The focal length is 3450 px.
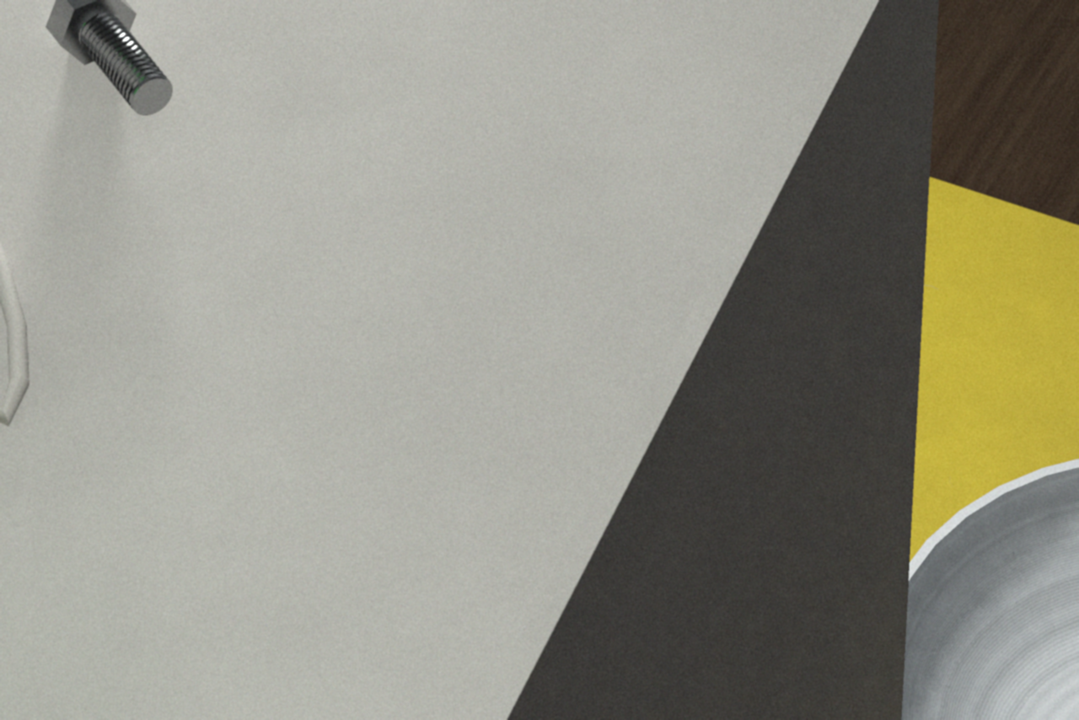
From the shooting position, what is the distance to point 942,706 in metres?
1.011

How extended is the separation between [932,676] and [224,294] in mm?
504

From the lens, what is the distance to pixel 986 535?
1028mm

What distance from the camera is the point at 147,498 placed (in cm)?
51.8

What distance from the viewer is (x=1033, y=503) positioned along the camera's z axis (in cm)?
103.2

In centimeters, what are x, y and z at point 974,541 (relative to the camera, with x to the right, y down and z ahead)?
(12.9, 5.4, 102.6)

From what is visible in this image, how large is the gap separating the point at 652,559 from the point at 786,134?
0.076 meters

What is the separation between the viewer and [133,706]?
49.1 centimetres

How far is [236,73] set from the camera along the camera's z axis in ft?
1.912

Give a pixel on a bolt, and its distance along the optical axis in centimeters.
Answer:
(111, 49), 57.5 centimeters

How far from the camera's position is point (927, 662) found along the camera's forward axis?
39.83 inches

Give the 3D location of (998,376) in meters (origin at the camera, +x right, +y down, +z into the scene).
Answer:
(0.150, 0.005, 1.127)

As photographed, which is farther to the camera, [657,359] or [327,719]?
[657,359]

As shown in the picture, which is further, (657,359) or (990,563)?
(990,563)

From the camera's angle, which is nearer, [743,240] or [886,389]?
[743,240]

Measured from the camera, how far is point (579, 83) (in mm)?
577

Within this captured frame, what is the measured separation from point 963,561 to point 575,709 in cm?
51.8
